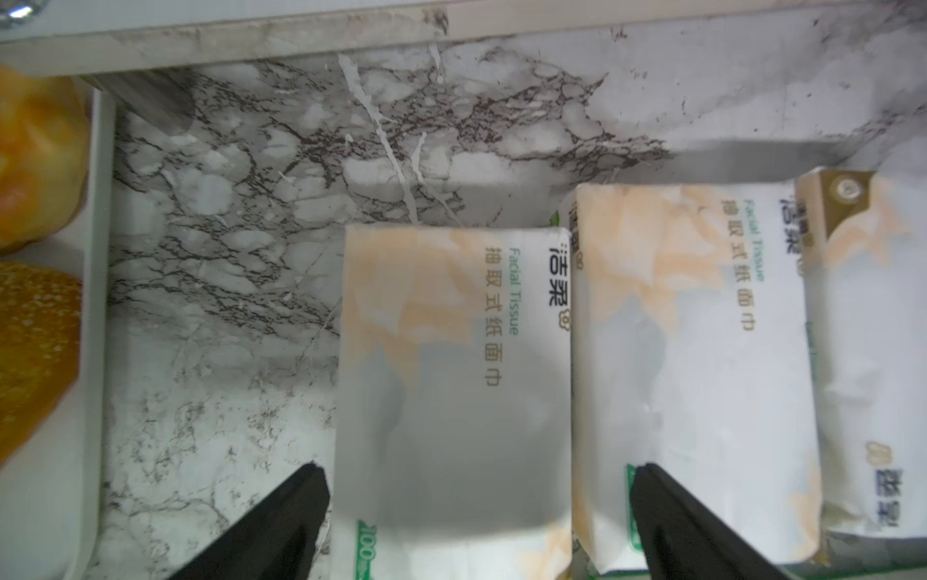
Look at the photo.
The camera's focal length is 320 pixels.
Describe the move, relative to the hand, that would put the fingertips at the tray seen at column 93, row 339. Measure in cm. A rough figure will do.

18 to the left, 0 up and 6 forward

